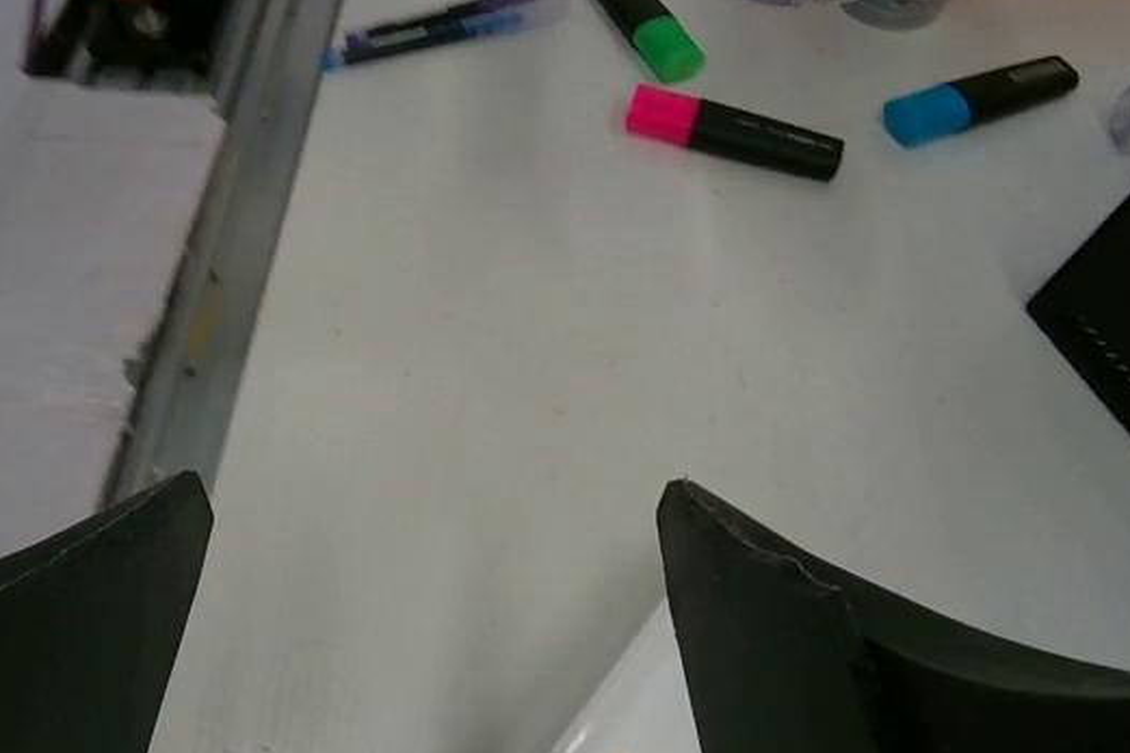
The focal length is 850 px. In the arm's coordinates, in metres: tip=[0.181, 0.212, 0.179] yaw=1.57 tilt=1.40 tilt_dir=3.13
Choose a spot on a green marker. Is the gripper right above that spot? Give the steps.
Green marker: pixel (631, 5)
Where the gripper would land: (417, 686)
Error right in the image ≈ 0.100 m
Error up in the image ≈ 0.345 m
Image right, in the arm's axes = (cos(yaw), sin(yaw)) = (cos(1.57), sin(1.57)) = (0.001, 1.000)
Image up, in the arm's axes = (-sin(yaw), cos(yaw)) = (-1.000, 0.001)
Move = error right × image right + error up × image up = 0.100 × (0.001, 1.000) + 0.345 × (-1.000, 0.001) = (-0.345, 0.100) m
Goal = tip + move = (0.181, 0.212) + (-0.345, 0.100) = (-0.164, 0.312) m
Length of the move = √((-0.345)² + 0.100²) = 0.359 m
Lined up (within 0.02 m)? 0.359 ≥ 0.02, so no
